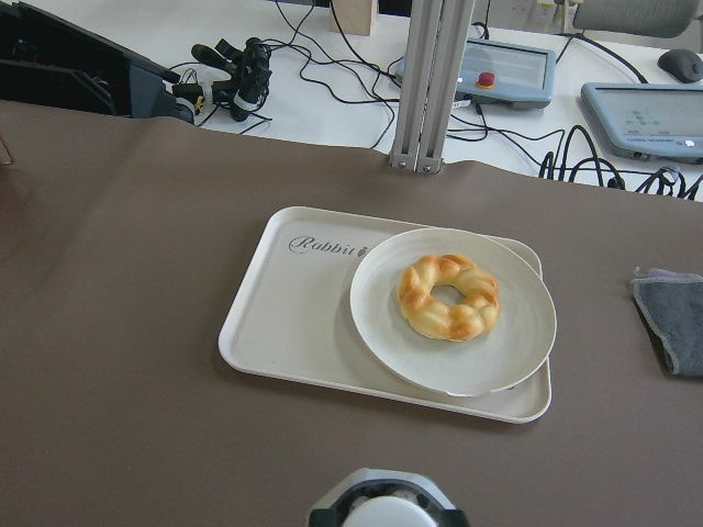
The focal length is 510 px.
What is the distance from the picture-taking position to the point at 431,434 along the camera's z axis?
1.433ft

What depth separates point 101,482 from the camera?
40.0 cm

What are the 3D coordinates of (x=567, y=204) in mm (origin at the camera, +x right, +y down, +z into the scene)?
(269, -77, 639)

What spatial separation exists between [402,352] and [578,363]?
6.66 inches

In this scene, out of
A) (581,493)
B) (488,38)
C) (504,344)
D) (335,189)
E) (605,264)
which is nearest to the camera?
(581,493)

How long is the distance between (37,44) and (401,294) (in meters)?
0.720

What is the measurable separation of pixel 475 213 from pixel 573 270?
131 millimetres

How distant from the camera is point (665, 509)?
1.324ft

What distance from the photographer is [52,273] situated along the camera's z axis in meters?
0.535

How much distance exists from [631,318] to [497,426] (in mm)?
201

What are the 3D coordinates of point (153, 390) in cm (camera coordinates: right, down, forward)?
(-17.6, 11.0, 45.3)

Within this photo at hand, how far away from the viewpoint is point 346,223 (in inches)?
23.53

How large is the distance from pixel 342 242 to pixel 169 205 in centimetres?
21.3

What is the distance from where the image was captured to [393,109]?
966mm

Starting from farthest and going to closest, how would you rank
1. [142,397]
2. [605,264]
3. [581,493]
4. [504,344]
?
[605,264]
[504,344]
[142,397]
[581,493]

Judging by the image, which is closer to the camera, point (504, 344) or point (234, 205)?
point (504, 344)

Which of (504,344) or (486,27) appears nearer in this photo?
(504,344)

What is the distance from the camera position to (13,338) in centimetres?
48.1

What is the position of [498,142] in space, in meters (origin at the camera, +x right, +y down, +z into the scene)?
(0.257, -0.219, 0.900)

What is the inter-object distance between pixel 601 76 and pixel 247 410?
3.341ft

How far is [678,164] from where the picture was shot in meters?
0.861

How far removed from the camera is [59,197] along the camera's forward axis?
24.08 inches

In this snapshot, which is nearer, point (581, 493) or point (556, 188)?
point (581, 493)
